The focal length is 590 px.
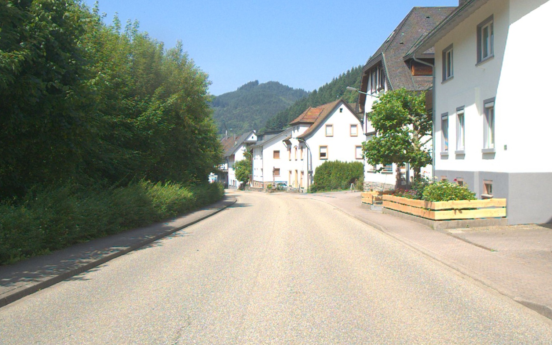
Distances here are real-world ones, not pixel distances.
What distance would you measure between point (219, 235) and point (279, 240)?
290cm

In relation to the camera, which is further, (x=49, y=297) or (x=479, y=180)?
(x=479, y=180)

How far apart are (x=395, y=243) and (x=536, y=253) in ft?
11.8

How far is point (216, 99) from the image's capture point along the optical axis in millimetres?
39210

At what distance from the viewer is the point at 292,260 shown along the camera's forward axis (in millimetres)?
12054

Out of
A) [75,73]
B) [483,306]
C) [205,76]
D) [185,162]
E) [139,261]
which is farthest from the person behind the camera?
[185,162]

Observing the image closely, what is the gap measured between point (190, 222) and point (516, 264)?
15.2 m

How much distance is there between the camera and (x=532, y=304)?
7.93m

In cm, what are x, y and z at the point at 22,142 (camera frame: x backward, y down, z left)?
(-1684, -82, 730)

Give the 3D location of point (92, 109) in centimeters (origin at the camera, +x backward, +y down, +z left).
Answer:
(-1825, -187, 571)

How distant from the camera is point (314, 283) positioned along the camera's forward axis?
30.7 ft

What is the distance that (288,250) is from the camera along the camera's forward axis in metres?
13.8

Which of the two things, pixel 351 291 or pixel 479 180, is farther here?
pixel 479 180

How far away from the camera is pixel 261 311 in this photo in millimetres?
7248

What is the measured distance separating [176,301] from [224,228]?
13.4 meters

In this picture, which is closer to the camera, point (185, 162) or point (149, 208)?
point (149, 208)

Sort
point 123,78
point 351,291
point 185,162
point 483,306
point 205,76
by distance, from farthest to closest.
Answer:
point 185,162, point 205,76, point 123,78, point 351,291, point 483,306

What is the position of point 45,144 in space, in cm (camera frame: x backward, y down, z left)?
(-1741, -80, 686)

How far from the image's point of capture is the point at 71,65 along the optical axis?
1638 centimetres

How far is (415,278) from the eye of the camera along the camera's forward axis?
9.97 m

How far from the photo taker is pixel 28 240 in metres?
12.0

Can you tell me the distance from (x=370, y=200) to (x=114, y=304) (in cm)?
2575

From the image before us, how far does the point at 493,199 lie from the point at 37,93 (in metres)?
13.9
